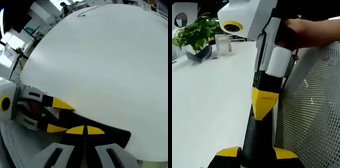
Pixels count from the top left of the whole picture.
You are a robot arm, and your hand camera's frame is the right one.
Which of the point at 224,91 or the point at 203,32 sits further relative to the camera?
the point at 203,32

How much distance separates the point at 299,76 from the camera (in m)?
0.193

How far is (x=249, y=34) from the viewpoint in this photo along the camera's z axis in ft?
0.443

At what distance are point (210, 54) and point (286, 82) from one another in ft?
1.693

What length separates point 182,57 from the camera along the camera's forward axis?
0.833 meters

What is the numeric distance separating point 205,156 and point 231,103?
0.400 ft

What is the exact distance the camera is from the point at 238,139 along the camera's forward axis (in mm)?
128

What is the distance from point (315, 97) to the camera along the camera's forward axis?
0.131m

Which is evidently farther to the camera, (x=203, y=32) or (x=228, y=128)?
(x=203, y=32)

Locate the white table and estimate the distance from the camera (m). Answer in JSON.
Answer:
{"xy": [178, 118], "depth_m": 0.154}

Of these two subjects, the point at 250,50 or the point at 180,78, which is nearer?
the point at 180,78

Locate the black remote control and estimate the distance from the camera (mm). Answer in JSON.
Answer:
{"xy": [257, 135], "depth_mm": 114}

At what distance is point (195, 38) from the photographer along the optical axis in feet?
1.600

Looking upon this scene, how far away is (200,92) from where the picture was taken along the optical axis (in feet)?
0.779

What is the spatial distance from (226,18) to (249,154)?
0.164 m

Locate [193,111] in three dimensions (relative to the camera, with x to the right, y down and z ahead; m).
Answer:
(-0.137, 0.054, 0.178)

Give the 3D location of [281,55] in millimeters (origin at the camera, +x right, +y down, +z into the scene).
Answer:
(25, -29, 92)

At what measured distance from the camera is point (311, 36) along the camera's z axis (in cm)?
12.8

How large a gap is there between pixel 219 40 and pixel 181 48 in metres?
0.298
